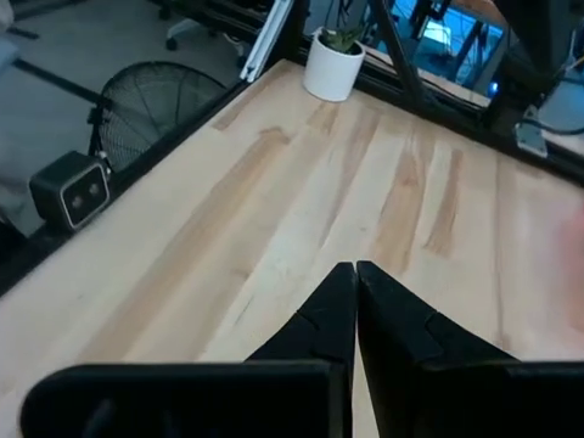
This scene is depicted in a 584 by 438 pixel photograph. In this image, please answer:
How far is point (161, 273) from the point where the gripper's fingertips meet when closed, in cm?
25.5

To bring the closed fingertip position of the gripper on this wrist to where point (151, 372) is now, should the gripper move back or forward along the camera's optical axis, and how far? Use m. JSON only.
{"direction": "back", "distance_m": 0.072}

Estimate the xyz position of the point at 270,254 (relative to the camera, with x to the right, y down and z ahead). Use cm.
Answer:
(-1.9, 3.3, 36.5)

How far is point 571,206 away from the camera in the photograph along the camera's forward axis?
0.541 meters

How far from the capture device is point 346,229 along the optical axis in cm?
40.9

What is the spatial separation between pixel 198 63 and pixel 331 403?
7.922 feet

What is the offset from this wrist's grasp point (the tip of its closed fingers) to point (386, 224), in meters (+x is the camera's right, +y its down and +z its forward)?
(0.084, -0.012, 0.320)

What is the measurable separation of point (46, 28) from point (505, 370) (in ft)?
8.813

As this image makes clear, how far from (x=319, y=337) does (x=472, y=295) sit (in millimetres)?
369

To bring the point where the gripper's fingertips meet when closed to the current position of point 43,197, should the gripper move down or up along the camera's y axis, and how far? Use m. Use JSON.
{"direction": "up", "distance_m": 0.033}

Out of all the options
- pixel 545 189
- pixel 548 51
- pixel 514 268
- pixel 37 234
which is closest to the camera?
pixel 548 51

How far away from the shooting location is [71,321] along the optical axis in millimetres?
288

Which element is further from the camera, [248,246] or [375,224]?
[375,224]

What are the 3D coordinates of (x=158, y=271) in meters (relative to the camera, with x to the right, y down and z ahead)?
(-0.107, 0.043, 0.329)

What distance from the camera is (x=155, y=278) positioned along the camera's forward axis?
0.324 m

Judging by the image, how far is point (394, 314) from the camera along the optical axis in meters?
0.073

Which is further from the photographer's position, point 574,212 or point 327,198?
point 574,212

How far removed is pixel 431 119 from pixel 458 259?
0.285m

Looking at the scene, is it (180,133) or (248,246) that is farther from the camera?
(180,133)

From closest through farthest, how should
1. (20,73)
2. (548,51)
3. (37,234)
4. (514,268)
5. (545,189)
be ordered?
(548,51)
(37,234)
(514,268)
(545,189)
(20,73)

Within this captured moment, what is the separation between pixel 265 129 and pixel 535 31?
0.330 m

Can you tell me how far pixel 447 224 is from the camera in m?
0.451

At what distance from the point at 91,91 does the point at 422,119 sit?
1736mm

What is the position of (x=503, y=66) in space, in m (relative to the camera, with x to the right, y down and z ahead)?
(0.300, -0.217, 0.535)

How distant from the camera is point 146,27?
2.408 metres

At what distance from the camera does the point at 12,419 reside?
24.4cm

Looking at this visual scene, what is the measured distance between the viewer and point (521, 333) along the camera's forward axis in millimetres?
364
